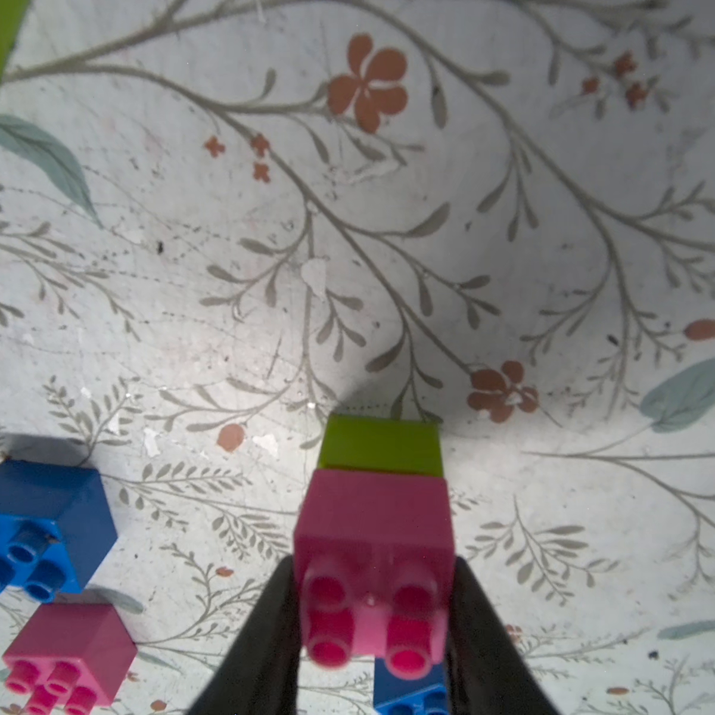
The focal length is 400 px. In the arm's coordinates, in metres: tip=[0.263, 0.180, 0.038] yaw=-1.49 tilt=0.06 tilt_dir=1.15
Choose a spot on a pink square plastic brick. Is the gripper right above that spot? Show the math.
Pink square plastic brick: at (373, 537)
Going straight down, the gripper lands at: (380, 578)
Offset right in the image ≈ -0.001 m
Offset up in the image ≈ 0.022 m
Image right, in the arm's axes = (cos(yaw), sin(yaw)) = (cos(-1.49), sin(-1.49)) = (0.081, -0.997)
Image up, in the arm's axes = (-sin(yaw), cos(yaw)) = (0.997, 0.081)
Move = offset right * image right + offset up * image up = -0.001 * (0.081, -0.997) + 0.022 * (0.997, 0.081) = (0.022, 0.003) m
Goal = tip + move = (0.263, 0.180) + (0.022, 0.003) = (0.285, 0.183) m
Distance to move = sqrt(0.022^2 + 0.003^2) = 0.022 m
Lined up (within 0.02 m)? 0.022 >= 0.02, so no
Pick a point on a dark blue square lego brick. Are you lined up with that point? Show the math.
Dark blue square lego brick: at (35, 532)
Going straight down, the gripper lands at: (380, 578)
Offset right in the image ≈ -0.100 m
Offset up in the image ≈ -0.007 m, after correcting for the viewing angle (in raw pixels, the point is above the landing spot)
Image right, in the arm's axes = (cos(yaw), sin(yaw)) = (cos(-1.49), sin(-1.49)) = (0.081, -0.997)
Image up, in the arm's axes = (-sin(yaw), cos(yaw)) = (0.997, 0.081)
Move = offset right * image right + offset up * image up = -0.100 * (0.081, -0.997) + (-0.007) * (0.997, 0.081) = (-0.015, 0.099) m
Goal = tip + move = (0.263, 0.180) + (-0.015, 0.099) = (0.248, 0.279) m
Distance to move = sqrt((-0.015)^2 + 0.099^2) = 0.100 m
Lined up (within 0.02 m)? 0.100 >= 0.02, so no
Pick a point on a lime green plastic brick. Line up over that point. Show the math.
Lime green plastic brick: at (365, 443)
Going straight down, the gripper lands at: (380, 578)
Offset right in the image ≈ -0.005 m
Offset up in the image ≈ 0.022 m
Image right, in the arm's axes = (cos(yaw), sin(yaw)) = (cos(-1.49), sin(-1.49)) = (0.081, -0.997)
Image up, in the arm's axes = (-sin(yaw), cos(yaw)) = (0.997, 0.081)
Move = offset right * image right + offset up * image up = -0.005 * (0.081, -0.997) + 0.022 * (0.997, 0.081) = (0.022, 0.007) m
Goal = tip + move = (0.263, 0.180) + (0.022, 0.007) = (0.285, 0.187) m
Distance to move = sqrt(0.022^2 + 0.007^2) = 0.023 m
Already lined up (within 0.02 m)? 0.023 >= 0.02, so no
